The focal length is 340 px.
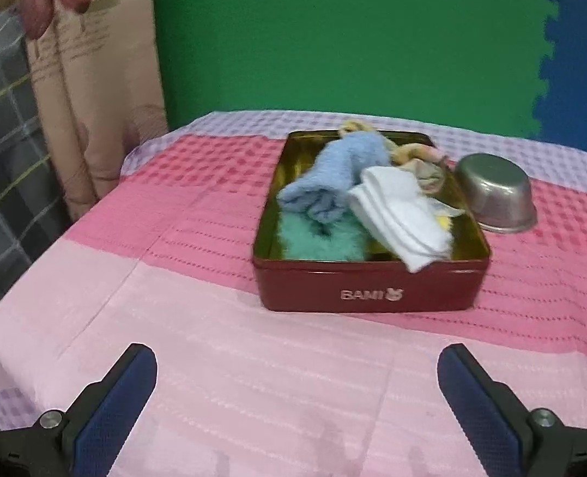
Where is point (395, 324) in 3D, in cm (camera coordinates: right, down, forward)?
(7.3, 6.1, 22.8)

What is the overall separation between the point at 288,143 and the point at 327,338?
234mm

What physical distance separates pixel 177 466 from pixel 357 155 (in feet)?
0.846

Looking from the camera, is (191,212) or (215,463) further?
(191,212)

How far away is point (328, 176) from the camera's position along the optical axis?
0.234m

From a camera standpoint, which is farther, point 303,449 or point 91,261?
point 91,261

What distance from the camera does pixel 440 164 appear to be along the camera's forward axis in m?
0.303

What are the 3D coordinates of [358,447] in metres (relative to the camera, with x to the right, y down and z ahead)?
(0.037, 0.119, 0.162)

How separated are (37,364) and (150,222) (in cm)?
19.9

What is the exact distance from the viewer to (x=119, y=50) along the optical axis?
487 mm

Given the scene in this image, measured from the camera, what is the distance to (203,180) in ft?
1.356

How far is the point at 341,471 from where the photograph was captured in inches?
5.96

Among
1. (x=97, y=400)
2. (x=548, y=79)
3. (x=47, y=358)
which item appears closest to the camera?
(x=97, y=400)

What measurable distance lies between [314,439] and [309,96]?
0.561m

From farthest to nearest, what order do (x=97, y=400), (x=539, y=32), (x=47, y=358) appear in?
(x=539, y=32), (x=47, y=358), (x=97, y=400)

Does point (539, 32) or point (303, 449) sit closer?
point (303, 449)

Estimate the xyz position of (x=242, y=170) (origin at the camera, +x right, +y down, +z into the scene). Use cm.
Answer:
(-6.6, -8.9, 42.7)

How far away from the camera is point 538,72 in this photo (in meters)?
0.397

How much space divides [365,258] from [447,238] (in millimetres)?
60

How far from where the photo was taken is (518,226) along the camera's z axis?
0.297 meters

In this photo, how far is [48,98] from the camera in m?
0.428

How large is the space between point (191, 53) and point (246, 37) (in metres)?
0.133

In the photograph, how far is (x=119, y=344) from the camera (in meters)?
0.229
